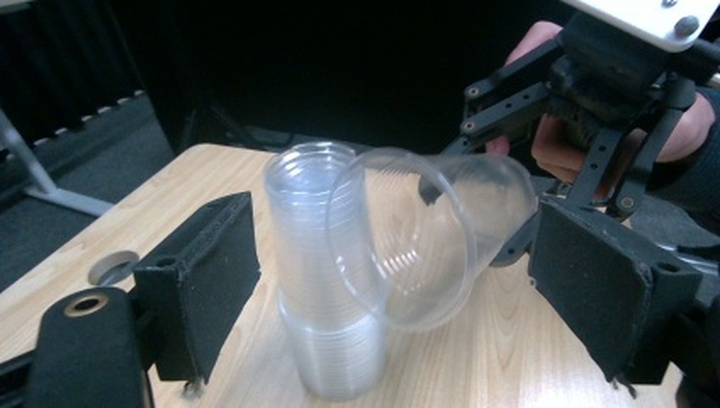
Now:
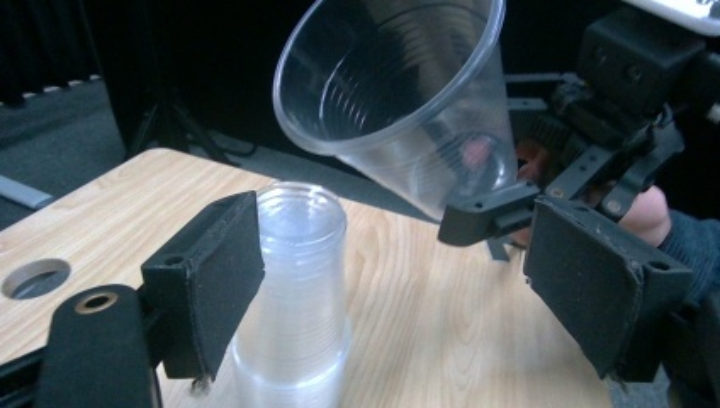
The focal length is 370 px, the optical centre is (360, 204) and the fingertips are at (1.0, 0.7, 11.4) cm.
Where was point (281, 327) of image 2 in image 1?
[317, 275]
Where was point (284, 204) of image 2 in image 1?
[302, 165]
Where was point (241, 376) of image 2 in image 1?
[291, 328]
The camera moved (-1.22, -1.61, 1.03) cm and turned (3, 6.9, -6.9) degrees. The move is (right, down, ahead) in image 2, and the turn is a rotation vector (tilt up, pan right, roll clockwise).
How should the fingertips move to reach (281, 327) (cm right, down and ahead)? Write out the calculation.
In image 1: (317, 275)
Lens distortion: small
With the camera's turn undone = (317, 275) rotated by (-3, -6.9, 6.9) degrees = (261, 289)
Shift in y = 289 - 327 = -38 px
Pixels from centre = 289 - 204 = 85 px
Depth = (focal length * move down - pixels from centre * move ahead) / shift = (370 * (-1.61) - 85 * 1.03) / (-38) = (-595.7 - 87.55) / (-38) = -683.25 / (-38) = 18.0 cm
Right of the camera = (x - centre x) * depth / focal length = (281 - 360) * 18.0 / 370 = -3.8 cm
Down from the camera = (y - centre y) * depth / focal length = (327 - 204) * 18.0 / 370 = 6.0 cm
From the fingertips = (right, down, depth) - fingertips = (-3.8, 6.0, 18.0) - (1.0, 0.7, 11.4) = (-4.8, 5.3, 6.6) cm
Between the fingers? no
